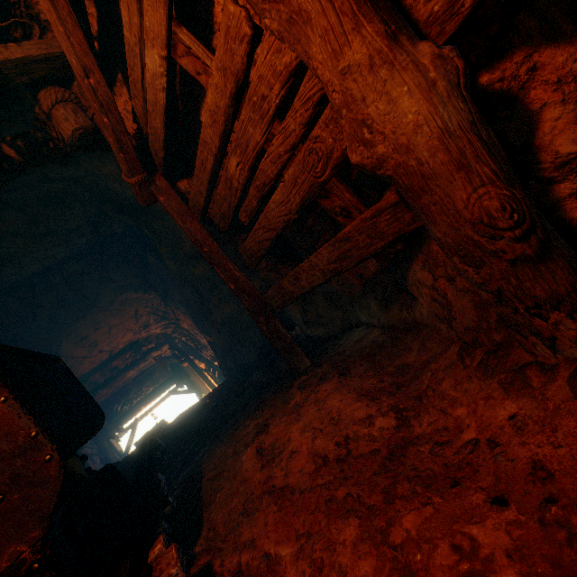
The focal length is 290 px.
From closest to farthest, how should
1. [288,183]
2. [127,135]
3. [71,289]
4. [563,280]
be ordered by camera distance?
1. [563,280]
2. [288,183]
3. [127,135]
4. [71,289]

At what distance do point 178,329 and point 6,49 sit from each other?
837 centimetres

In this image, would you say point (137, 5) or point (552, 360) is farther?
point (137, 5)

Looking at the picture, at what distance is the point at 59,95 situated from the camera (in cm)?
300

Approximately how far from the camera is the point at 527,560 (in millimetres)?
766

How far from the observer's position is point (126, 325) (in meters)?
9.52

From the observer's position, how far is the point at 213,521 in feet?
6.62

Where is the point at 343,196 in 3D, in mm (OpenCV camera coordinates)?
(340, -570, 1797)

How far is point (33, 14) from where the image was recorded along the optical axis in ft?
9.16

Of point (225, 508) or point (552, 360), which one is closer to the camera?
point (552, 360)

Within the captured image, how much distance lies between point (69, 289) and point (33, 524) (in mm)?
7307

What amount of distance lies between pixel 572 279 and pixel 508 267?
0.17m

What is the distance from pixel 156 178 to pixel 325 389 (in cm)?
290

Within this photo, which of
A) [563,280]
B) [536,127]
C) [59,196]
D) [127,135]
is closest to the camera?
[563,280]

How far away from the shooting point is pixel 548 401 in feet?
3.34

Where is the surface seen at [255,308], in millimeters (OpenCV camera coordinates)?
(-373, 230, 3273)

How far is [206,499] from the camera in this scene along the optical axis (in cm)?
227

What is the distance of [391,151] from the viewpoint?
3.51ft

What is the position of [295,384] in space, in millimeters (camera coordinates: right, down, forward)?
(67, 954, 2867)

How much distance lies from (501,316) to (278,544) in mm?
1546

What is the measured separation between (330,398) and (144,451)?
2.87 meters

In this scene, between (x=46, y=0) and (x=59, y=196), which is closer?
(x=46, y=0)

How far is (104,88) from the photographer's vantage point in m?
2.58
